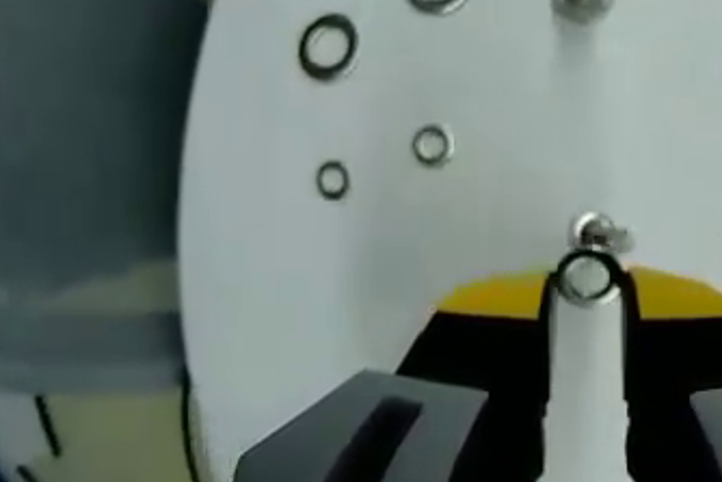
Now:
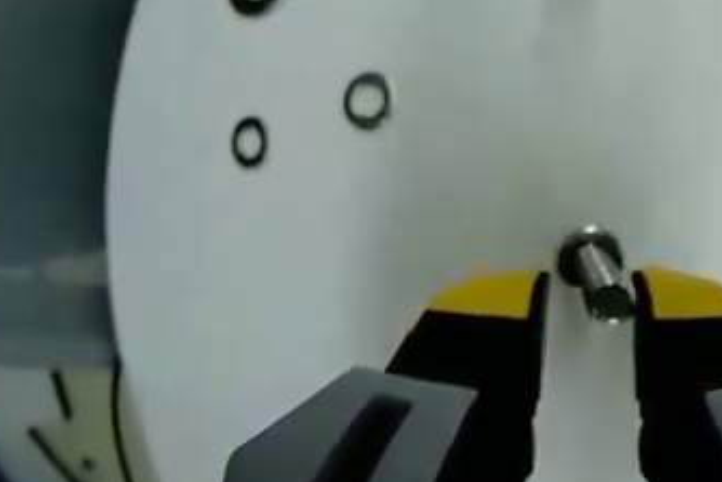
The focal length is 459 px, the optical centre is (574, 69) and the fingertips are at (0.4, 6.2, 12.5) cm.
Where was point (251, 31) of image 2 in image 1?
[324, 92]
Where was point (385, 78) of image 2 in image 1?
[444, 128]
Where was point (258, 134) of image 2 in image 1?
[339, 173]
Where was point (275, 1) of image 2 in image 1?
[343, 69]
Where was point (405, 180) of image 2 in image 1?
[460, 207]
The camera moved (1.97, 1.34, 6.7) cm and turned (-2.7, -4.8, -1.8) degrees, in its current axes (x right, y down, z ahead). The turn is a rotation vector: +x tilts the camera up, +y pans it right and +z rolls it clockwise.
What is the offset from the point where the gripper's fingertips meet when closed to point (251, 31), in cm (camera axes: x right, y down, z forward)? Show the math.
Same point in image 1: (324, 92)
Lens distortion: too large to triangulate
Estimated depth ≈ 14.9 cm
Right of the camera ≈ -12.8 cm
Down from the camera ≈ -1.5 cm
Offset = (right, down, depth) − fingertips = (-12.8, -1.5, 14.9) − (0.4, 6.2, 12.5) = (-13.2, -7.7, 2.4) cm
Would closing now pinch that exact spot? no
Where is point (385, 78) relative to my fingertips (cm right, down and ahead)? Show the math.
Same point in image 1: (444, 128)
Lens distortion: small
With the camera's turn undone = (444, 128) rotated by (2.7, 4.8, 1.8) degrees = (484, 102)
Disparity in x = 484 − 385 = 99 px
Pixels from centre = 484 − 574 = -90 px
Depth = (focal length × move right − pixels from centre × move ahead) / disparity = (459 × 1.97 − (-90) × 6.7) / 99 = (904.23 − (-603)) / 99 = 1507.23 / 99 = 15.2 cm
Right of the camera ≈ -6.7 cm
Down from the camera ≈ 0.3 cm
Offset = (right, down, depth) − fingertips = (-6.7, 0.3, 15.2) − (0.4, 6.2, 12.5) = (-7.1, -5.9, 2.7) cm
Would closing now pinch that exact spot? no
